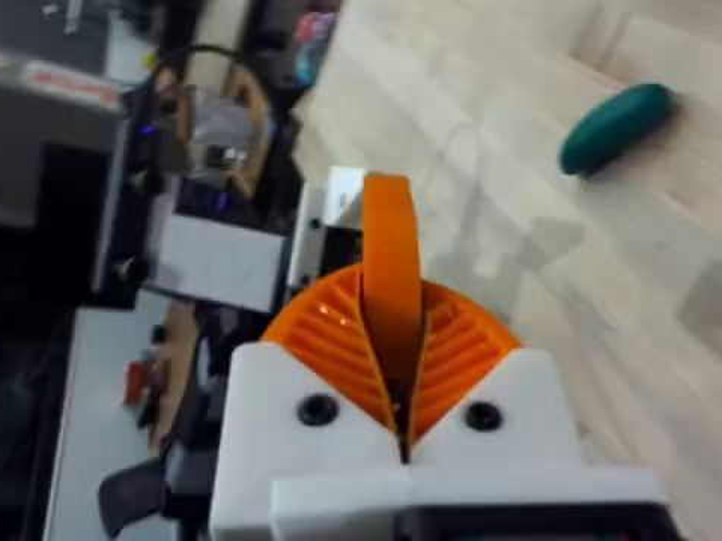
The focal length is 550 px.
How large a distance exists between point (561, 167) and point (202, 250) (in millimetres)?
270

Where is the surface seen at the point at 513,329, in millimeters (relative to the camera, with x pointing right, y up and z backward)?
(128, -50, -453)

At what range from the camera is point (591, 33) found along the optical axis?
0.421 m

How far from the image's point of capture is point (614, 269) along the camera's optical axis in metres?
0.374

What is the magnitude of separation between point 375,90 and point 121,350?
219.2 centimetres

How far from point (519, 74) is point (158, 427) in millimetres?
2014

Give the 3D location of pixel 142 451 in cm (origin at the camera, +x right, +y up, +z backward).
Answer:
(-88.4, -73.7, -230.6)

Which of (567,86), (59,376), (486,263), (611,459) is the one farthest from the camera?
(59,376)

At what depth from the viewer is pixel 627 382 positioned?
1.156 feet

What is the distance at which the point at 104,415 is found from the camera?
2.374 metres

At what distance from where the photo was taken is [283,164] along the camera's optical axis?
139.5 centimetres

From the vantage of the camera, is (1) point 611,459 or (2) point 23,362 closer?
(1) point 611,459

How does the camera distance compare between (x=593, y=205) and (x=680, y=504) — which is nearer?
(x=680, y=504)

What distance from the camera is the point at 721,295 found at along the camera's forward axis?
0.307 metres

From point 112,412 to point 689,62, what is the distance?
2505 mm

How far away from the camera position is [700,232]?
1.060 feet

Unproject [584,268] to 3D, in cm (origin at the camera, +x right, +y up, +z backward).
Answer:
(16.5, 0.2, -39.7)

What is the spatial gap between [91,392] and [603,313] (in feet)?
8.126

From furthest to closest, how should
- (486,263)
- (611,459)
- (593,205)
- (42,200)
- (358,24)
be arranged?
1. (42,200)
2. (358,24)
3. (486,263)
4. (593,205)
5. (611,459)

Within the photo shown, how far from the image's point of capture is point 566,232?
1.365ft

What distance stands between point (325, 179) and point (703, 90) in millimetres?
585

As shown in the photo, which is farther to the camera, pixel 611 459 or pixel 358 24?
pixel 358 24

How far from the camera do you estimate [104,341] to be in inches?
101.06
